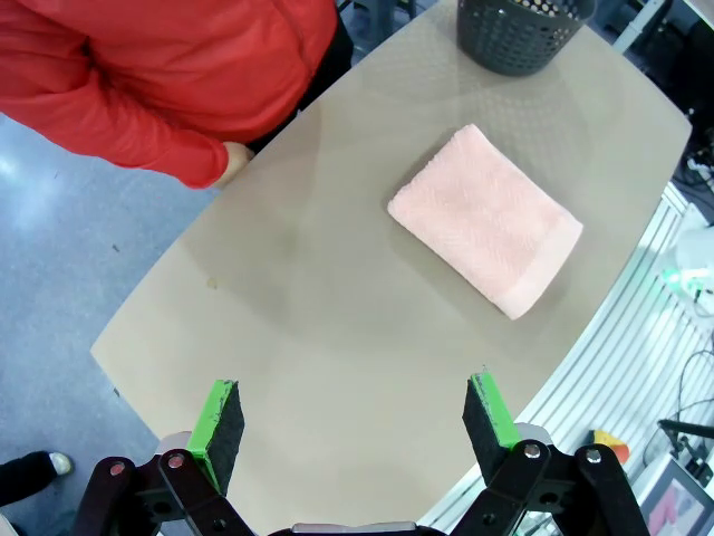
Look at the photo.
From where this photo was taken, how far away is the towel at (486,219), in meters? Return JSON. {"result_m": 0.566}
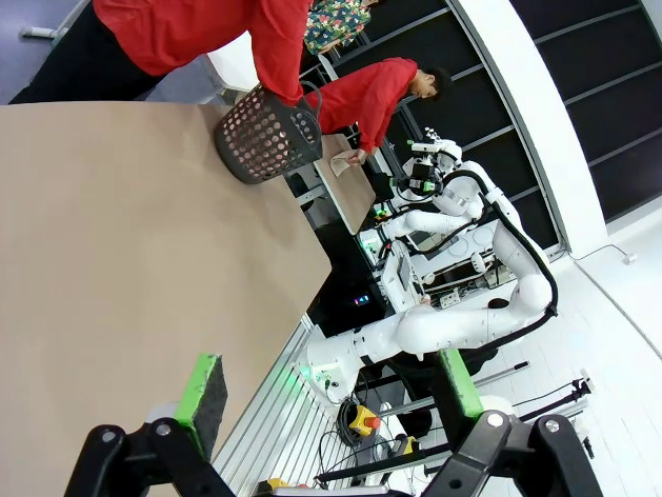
From where this photo was taken, how far away is pixel (509,153), in meters? Return JSON. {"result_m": 4.429}
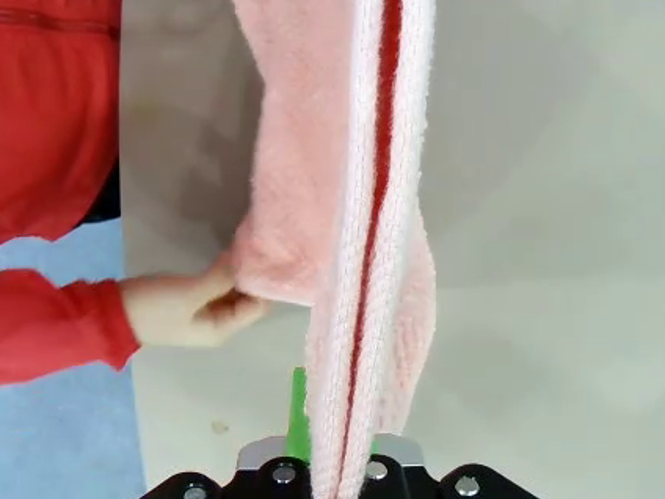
From where this photo was taken, how far away is pixel (21,57), in meters? Return JSON. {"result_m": 0.408}
